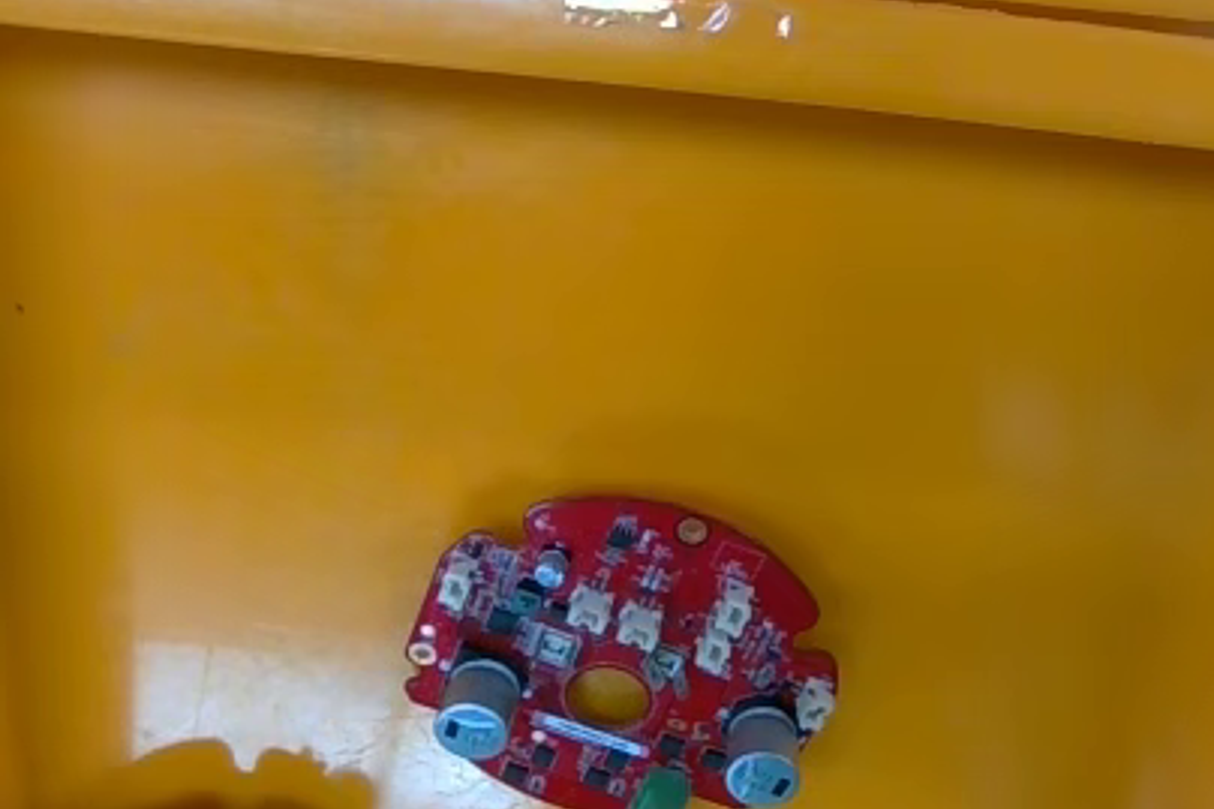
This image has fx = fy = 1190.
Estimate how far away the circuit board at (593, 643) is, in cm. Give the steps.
Real size ≈ 8.6 cm
Opposite edges: (440, 563), (799, 751)
Size in the image = sqrt((799 - 440)^2 + (751 - 563)^2) = 405 px
Distance = focal length * real size / size in the image = 1190 * 8.6 / 405 = 25.3 cm
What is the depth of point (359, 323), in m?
0.239
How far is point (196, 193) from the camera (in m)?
0.229
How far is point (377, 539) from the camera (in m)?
0.255
